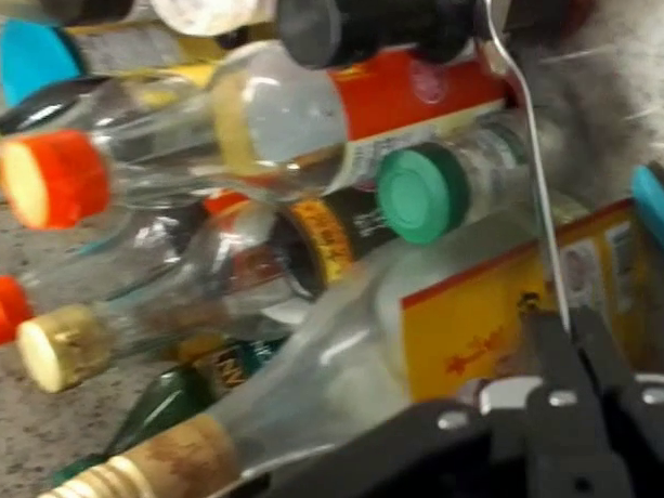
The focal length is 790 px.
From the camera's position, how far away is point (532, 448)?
0.353 ft

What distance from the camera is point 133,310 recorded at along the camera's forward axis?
1.137 ft

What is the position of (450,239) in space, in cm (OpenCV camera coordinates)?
(5.4, -0.4, 35.7)

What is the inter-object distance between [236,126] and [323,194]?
50 millimetres

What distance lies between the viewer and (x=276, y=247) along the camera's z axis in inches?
15.12

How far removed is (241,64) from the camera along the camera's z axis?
32.7cm

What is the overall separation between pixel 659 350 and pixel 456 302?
156mm

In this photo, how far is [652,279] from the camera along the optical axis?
38.5 centimetres

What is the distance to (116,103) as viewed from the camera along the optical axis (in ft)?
1.133

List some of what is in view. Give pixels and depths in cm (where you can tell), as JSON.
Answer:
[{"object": "bottles", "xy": [383, 106], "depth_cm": 34.0}, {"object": "silver spoon", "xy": [539, 166]}]

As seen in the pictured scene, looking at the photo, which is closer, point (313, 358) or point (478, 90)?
point (313, 358)

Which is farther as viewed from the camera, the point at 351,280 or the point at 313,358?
the point at 351,280

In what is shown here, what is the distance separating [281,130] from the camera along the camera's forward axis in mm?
326

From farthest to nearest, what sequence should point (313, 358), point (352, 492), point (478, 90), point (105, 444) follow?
1. point (105, 444)
2. point (478, 90)
3. point (313, 358)
4. point (352, 492)

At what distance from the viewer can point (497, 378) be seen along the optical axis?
32.4 centimetres

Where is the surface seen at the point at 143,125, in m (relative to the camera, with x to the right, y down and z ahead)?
(-0.070, -0.047, 0.315)

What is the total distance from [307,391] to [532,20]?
0.184m

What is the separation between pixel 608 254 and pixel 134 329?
21.5 cm
